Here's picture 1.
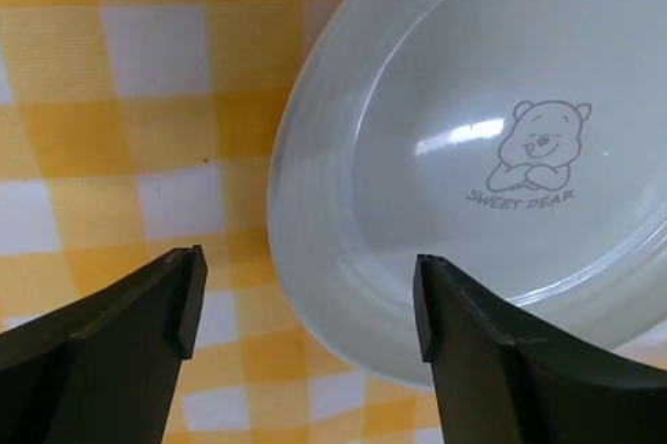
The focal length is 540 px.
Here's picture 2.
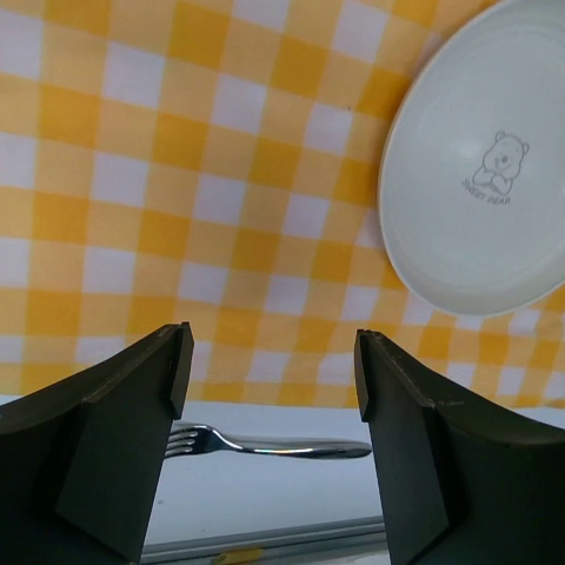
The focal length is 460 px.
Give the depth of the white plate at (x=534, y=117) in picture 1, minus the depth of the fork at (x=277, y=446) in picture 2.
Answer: -17.0 centimetres
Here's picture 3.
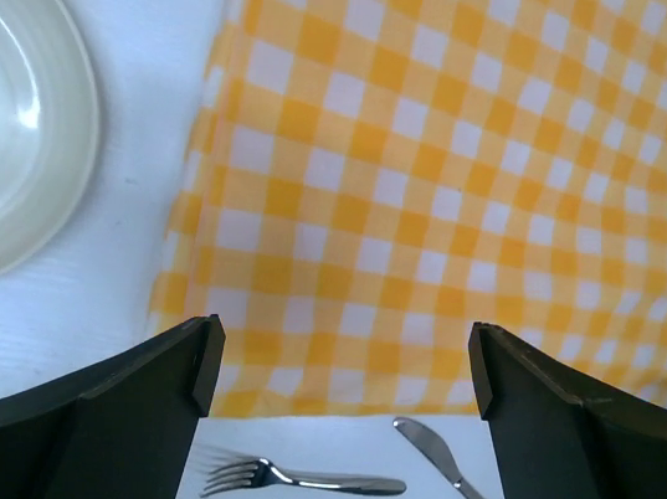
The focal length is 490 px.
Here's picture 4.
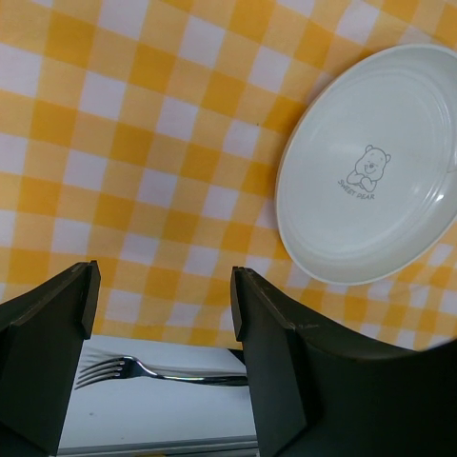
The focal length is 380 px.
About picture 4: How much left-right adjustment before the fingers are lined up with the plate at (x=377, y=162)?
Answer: 17.5 centimetres to the right
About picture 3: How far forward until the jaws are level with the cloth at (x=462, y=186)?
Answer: about 21.4 centimetres
